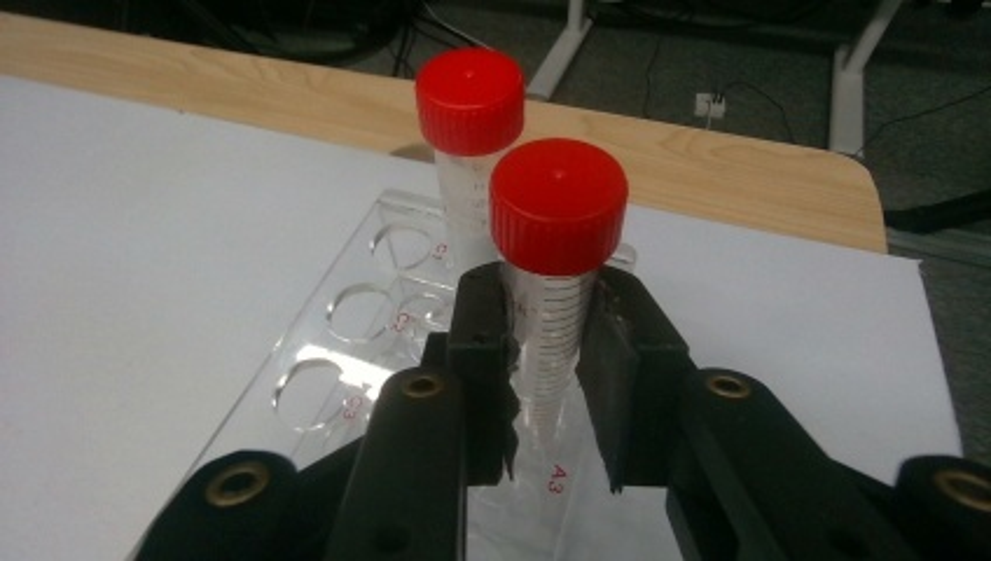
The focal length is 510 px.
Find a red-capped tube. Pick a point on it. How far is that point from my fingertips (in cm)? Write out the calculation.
Where the fingertips would meet: at (534, 309), depth ≈ 11.2 cm
Red-capped tube: at (557, 204), depth ≈ 6.4 cm
Ahead = object depth - fingertip depth = 6.4 - 11.2 = -4.8 cm
Right of the fingertips ≈ -0.1 cm
Down from the fingertips ≈ -1.6 cm
Straight-line distance = sqrt(ahead^2 + right^2 + down^2) = sqrt((-4.8)^2 + (-0.1)^2 + (-1.6)^2) = 5.1 cm
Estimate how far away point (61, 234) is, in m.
0.253
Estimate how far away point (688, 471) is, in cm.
7.2
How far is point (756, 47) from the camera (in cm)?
144.9
